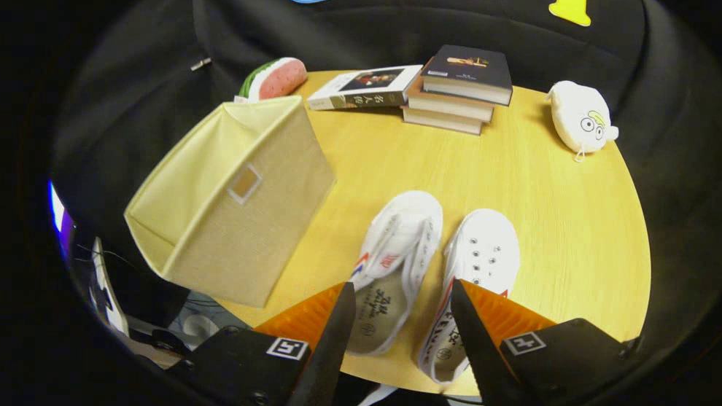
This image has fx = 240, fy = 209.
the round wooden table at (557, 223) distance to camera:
10.1 inches.
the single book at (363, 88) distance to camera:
18.5 inches.
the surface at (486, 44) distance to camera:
19.7 inches.
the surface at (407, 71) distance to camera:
19.0 inches.
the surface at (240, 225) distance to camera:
9.1 inches.
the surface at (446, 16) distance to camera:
18.4 inches.
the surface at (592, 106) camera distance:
10.0 inches.
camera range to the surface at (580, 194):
10.6 inches.
